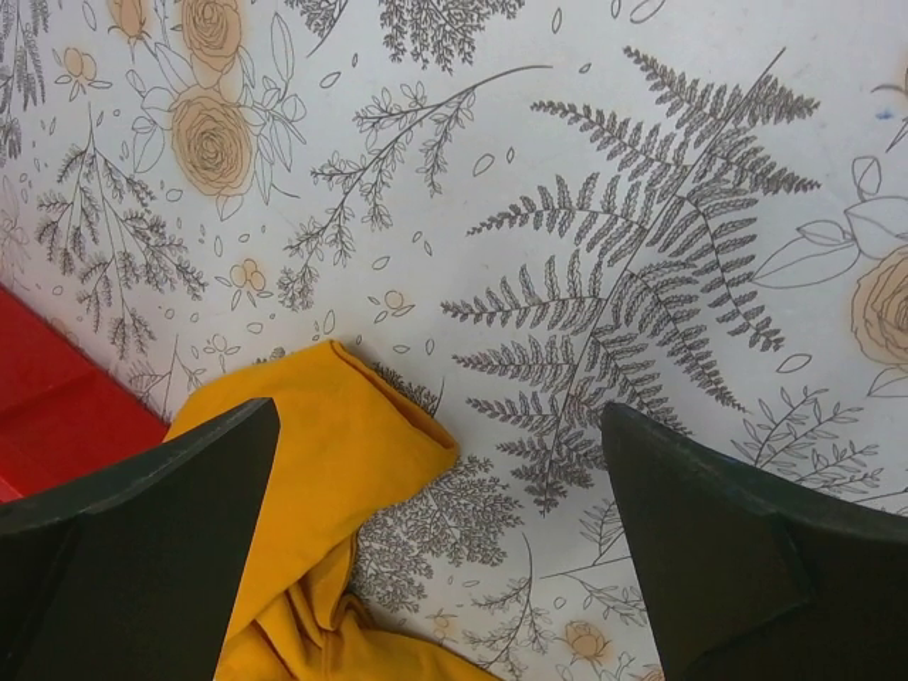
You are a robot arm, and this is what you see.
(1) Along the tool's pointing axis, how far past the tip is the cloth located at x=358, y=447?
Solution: 2.9cm
